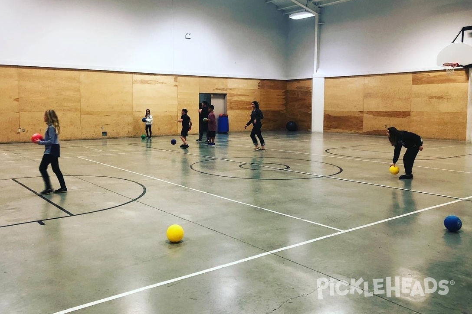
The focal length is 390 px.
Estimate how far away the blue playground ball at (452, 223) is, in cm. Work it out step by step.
Edges: (443, 223), (462, 223)
Physical size: about 25.6 cm
Apparent size = 462 - 443 = 19 px
Distance from the camera = focal length * physical size / apparent size = 390 * 25.6 / 19 = 525.5 cm
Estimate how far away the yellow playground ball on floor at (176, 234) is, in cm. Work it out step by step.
Edges: (175, 224), (175, 243)
Physical size: about 24.1 cm
Apparent size = 243 - 224 = 19 px
Distance from the camera = focal length * physical size / apparent size = 390 * 24.1 / 19 = 494.7 cm
